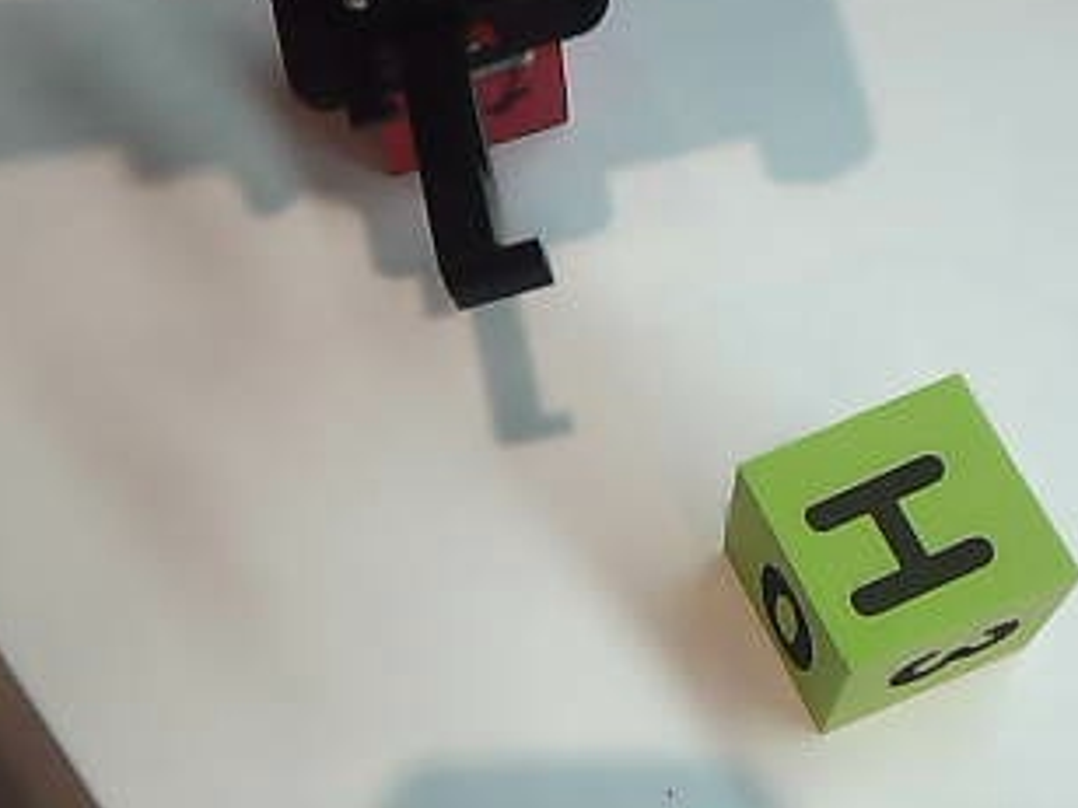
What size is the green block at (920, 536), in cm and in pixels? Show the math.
True size ≈ 6.4 cm
Opposite edges: (761, 616), (1027, 483)
Size in pixels = sqrt((1027 - 761)^2 + (616 - 483)^2) = 297 px
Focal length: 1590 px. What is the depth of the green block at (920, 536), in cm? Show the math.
Depth = focal length * true size / size in pixels = 1590 * 6.4 / 297 = 34.3 cm
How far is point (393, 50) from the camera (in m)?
0.270
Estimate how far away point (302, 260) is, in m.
0.412
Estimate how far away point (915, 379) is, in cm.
38.8
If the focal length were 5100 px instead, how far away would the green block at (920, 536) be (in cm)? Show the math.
Depth = focal length * true size / size in pixels = 5100 * 6.4 / 297 = 109.9 cm
